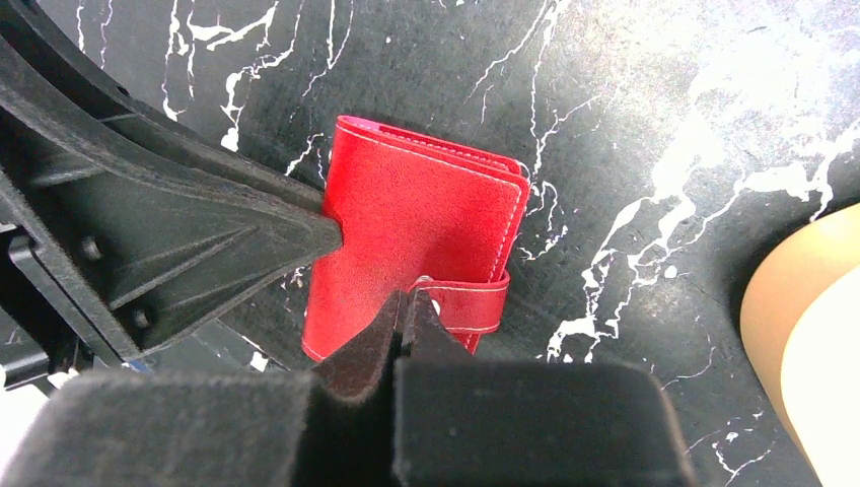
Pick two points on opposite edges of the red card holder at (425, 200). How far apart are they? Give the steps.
Actual size ≈ 6.4 cm
Edges: (342, 239), (504, 266)
Size in pixels = √((504 - 342)² + (266 - 239)²) = 164 px
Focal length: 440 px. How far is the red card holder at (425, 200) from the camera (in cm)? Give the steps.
Depth = focal length · actual size / size in pixels = 440 · 6.4 / 164 = 17.2 cm
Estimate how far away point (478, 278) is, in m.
0.164
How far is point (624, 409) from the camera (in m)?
0.031
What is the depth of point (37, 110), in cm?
9.5
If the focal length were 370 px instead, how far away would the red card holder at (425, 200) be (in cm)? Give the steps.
Depth = focal length · actual size / size in pixels = 370 · 6.4 / 164 = 14.4 cm
